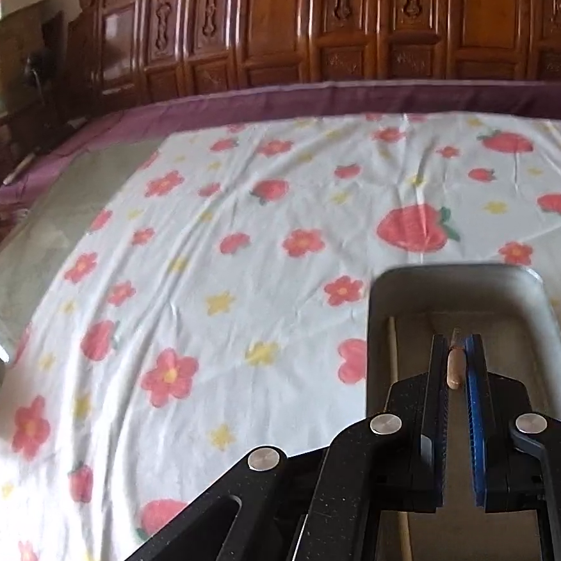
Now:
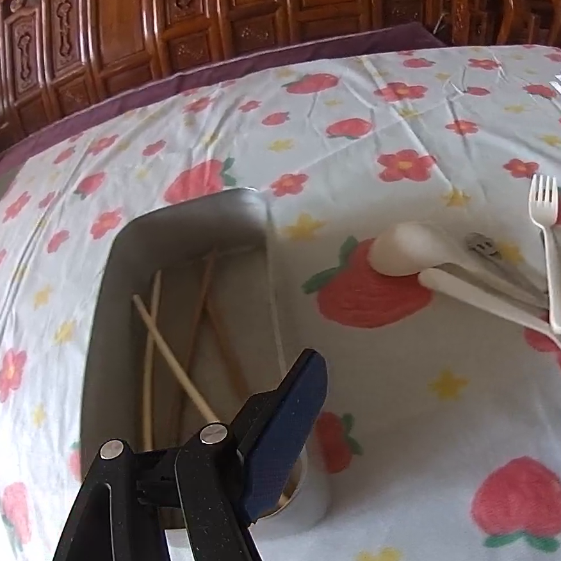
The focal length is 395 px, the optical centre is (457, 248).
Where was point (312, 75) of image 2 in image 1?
[504, 133]
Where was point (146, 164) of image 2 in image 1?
[343, 188]
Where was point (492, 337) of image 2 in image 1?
out of view
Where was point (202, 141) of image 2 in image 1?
[407, 180]
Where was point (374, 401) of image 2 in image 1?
out of view
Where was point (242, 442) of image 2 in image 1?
on the gripper
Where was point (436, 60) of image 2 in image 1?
out of view
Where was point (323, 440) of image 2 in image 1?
out of view
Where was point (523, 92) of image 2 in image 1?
out of view
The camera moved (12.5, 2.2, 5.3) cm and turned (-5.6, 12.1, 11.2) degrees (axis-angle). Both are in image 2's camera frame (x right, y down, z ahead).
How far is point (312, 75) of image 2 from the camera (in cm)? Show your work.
Same point in image 1: (504, 133)
Lens distortion: too large to triangulate
Depth ≈ 52.4 cm
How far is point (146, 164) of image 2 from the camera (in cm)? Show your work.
Same point in image 1: (343, 188)
Lens distortion: too large to triangulate
Depth ≈ 35.0 cm
